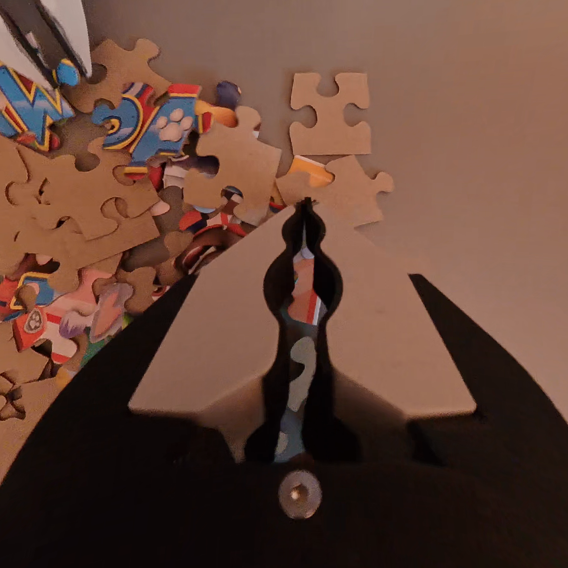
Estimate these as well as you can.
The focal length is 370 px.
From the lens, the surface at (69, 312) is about 15 cm away.
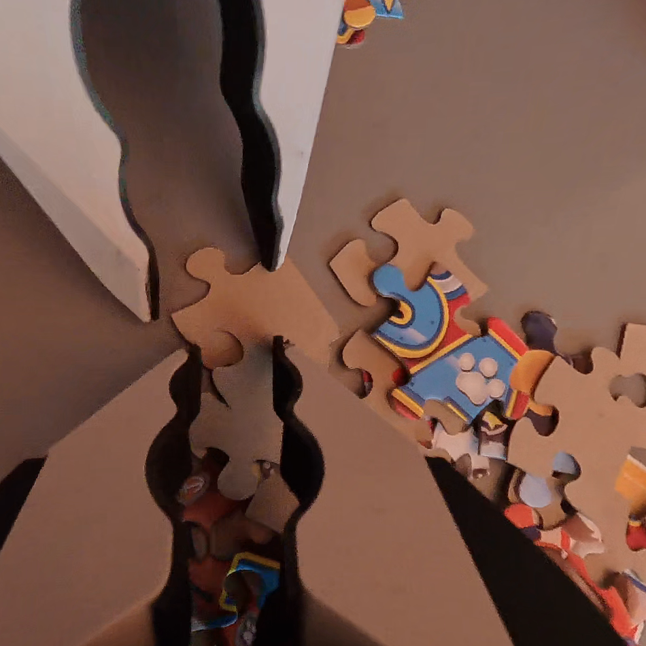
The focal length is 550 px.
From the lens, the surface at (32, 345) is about 14 cm away.
